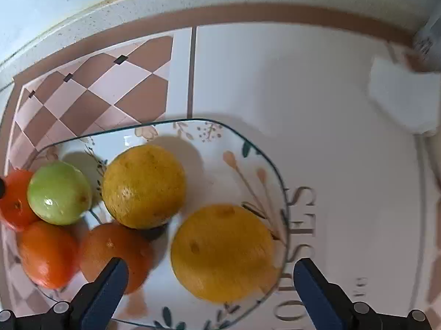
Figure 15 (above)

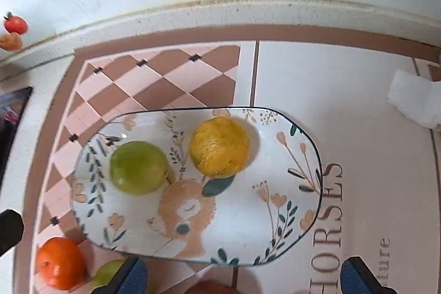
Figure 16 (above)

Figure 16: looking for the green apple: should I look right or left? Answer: left
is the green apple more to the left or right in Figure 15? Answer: left
